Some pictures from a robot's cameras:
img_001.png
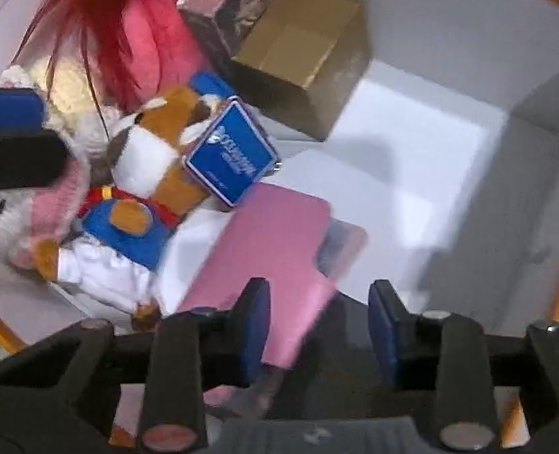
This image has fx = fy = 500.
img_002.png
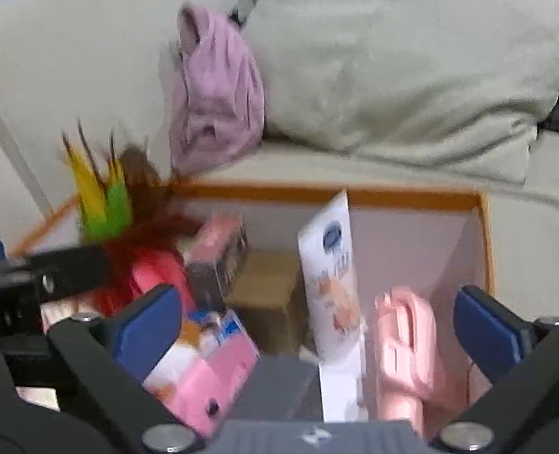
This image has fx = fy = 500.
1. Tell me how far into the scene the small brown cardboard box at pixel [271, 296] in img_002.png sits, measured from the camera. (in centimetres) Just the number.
34.4
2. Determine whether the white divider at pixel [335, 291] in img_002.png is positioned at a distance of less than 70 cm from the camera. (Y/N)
Y
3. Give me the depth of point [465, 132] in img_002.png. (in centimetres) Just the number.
55.9
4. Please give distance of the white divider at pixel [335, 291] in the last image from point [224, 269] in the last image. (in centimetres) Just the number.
7.6
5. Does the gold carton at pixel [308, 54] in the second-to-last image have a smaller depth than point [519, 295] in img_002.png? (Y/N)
Y
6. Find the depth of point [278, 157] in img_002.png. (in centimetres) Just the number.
64.7
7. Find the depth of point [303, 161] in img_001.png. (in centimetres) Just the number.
28.2
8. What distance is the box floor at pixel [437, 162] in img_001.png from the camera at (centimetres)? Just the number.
26.0
